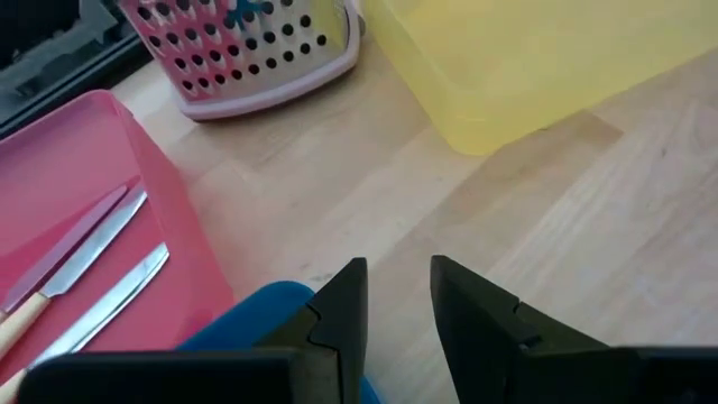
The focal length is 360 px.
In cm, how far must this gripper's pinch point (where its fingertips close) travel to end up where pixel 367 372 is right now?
10.2

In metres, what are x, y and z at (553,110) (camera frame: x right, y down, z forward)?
(0.121, -0.060, 0.228)

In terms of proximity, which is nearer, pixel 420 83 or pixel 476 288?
pixel 476 288

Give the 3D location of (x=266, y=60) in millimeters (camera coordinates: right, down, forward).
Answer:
(-64, -98, 242)

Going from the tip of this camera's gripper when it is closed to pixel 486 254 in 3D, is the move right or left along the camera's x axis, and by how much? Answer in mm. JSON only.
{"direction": "right", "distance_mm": 60}

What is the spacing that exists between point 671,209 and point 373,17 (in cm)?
22.9

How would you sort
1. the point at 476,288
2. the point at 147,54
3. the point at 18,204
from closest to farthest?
the point at 476,288
the point at 18,204
the point at 147,54

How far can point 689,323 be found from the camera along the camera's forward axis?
17.3 centimetres

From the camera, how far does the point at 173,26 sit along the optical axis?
0.22 metres

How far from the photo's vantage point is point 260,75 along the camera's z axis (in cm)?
25.0

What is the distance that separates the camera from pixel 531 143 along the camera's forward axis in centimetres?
23.3

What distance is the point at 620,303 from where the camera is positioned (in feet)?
0.60

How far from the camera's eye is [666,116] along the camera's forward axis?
0.23 metres

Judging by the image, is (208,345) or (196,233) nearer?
(208,345)

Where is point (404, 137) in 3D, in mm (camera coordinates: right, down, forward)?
(29, -47, 252)

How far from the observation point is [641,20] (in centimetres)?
26.3

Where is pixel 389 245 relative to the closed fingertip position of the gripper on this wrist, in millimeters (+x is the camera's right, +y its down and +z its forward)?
(7, 4, 107)

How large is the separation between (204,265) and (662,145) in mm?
282

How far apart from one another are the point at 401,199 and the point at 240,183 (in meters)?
0.11

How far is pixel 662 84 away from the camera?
23.8 cm

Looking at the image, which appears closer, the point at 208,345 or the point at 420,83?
the point at 208,345

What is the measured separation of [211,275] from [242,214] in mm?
49

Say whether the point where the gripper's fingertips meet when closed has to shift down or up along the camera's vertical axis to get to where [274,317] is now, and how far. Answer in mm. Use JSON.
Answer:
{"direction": "down", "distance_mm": 27}

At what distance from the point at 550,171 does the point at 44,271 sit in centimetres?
33.2

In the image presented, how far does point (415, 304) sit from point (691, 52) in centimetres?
25.1

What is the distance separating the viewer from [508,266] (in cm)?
20.0

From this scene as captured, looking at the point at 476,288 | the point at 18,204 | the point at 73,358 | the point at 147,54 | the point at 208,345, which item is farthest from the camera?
the point at 147,54
